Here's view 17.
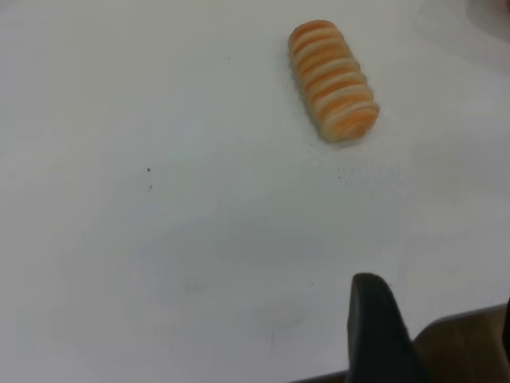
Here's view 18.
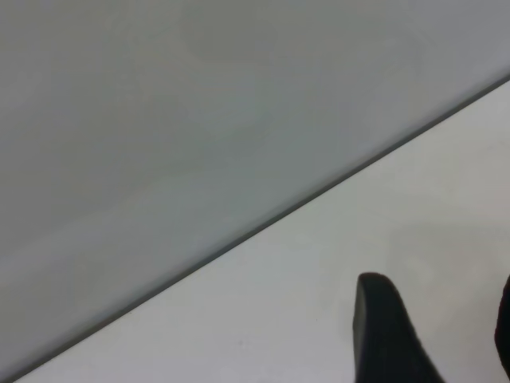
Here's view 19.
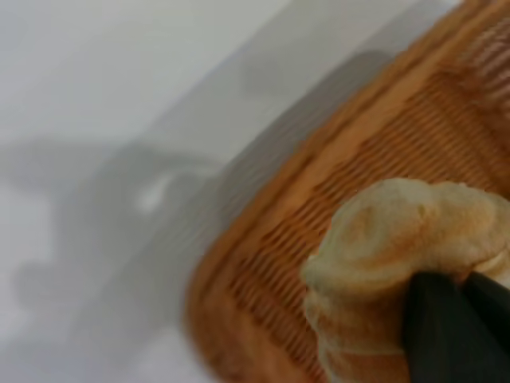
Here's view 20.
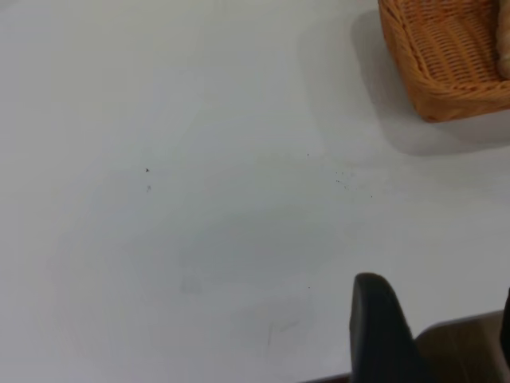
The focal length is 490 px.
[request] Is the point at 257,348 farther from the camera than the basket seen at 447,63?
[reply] No.
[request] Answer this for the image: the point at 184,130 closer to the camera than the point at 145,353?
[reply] No.
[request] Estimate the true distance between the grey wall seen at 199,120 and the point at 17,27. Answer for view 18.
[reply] That's roughly 4.7 in.
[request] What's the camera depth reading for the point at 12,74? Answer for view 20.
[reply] The depth is 22.5 in.
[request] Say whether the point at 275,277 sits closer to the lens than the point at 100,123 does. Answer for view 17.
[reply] Yes.
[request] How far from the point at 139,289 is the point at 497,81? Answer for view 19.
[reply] roughly 11.4 in
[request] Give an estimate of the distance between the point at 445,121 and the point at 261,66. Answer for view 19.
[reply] The distance is about 5.4 in.
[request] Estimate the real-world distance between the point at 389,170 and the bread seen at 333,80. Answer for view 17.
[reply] Close to 4.2 in.
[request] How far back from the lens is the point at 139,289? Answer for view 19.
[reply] Close to 12.4 in.
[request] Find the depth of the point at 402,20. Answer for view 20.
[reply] It's 17.6 in away.
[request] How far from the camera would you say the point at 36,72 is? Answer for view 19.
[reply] Roughly 11.7 in from the viewpoint.
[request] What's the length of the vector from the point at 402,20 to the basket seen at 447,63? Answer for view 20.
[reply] Around 4.0 in, point to point.
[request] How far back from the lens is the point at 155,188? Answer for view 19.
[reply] 12.5 in.
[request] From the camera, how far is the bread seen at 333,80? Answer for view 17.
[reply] The depth is 18.5 in.
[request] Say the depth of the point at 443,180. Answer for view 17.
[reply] It's about 18.8 in away.
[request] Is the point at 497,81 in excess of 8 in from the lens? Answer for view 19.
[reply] Yes.
